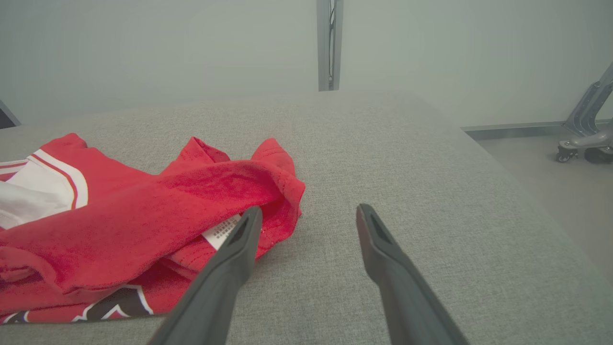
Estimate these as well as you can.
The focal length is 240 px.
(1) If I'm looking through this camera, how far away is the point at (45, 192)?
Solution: Around 22.2 centimetres
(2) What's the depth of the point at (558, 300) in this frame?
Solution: Around 16.5 centimetres
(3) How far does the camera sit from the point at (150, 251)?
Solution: Around 14.2 centimetres
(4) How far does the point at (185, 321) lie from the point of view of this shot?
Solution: Around 5.6 centimetres
